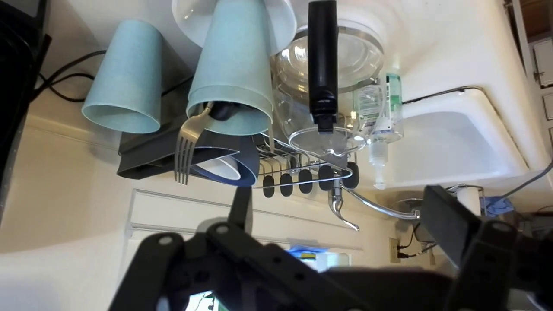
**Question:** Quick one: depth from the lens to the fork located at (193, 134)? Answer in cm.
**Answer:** The depth is 33.8cm.

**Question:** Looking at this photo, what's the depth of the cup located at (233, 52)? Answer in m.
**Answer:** I'd say 0.309m.

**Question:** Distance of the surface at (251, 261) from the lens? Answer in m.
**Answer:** It's roughly 0.090m from the lens.

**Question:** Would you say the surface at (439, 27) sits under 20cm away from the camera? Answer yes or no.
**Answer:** no

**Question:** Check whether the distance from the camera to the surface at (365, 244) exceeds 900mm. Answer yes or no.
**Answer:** yes

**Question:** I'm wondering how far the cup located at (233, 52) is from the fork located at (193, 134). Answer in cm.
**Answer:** approx 9.5cm

